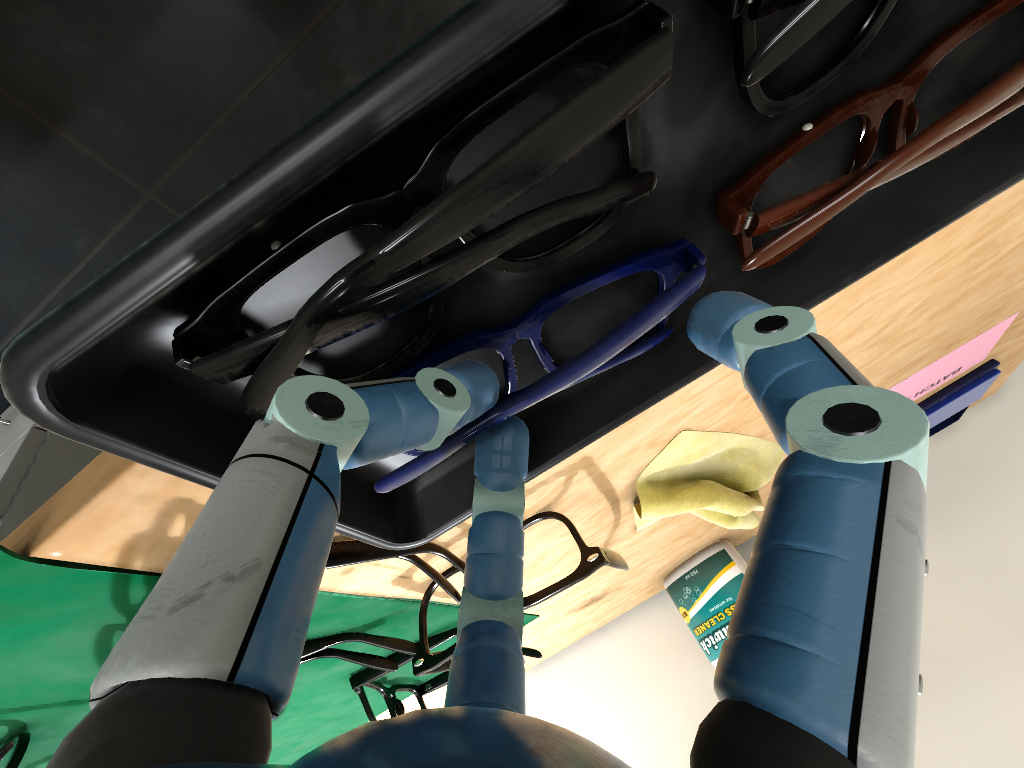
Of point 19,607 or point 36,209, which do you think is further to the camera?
point 36,209

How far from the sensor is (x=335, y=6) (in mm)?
610

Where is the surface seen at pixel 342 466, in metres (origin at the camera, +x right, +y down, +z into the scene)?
(-0.035, 0.017, 0.083)

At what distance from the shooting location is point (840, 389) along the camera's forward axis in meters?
0.07

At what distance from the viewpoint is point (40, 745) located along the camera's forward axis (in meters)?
0.24

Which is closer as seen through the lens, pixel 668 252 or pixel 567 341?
pixel 668 252

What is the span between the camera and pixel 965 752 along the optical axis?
0.42m

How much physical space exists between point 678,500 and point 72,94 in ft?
3.05

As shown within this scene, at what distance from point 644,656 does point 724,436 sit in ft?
1.51

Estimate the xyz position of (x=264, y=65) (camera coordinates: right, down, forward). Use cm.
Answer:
(-37.8, -48.6, 62.5)

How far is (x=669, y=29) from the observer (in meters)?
0.09

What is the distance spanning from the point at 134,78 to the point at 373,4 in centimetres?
36.0

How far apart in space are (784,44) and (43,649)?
1.144 feet

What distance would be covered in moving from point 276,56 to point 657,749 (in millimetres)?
1124

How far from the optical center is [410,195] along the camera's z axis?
0.10 m

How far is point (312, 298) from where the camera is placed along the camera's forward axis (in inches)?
3.39

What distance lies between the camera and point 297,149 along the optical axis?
0.244 feet

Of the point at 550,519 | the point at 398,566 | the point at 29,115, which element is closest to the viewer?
the point at 398,566

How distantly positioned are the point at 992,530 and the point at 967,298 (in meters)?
0.38

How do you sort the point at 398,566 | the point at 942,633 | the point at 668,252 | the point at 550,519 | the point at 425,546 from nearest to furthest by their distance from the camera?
the point at 668,252, the point at 425,546, the point at 398,566, the point at 550,519, the point at 942,633

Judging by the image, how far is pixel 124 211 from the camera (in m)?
0.68

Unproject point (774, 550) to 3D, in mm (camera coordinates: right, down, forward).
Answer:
(36, 23, 56)

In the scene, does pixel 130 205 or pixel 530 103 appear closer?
pixel 530 103
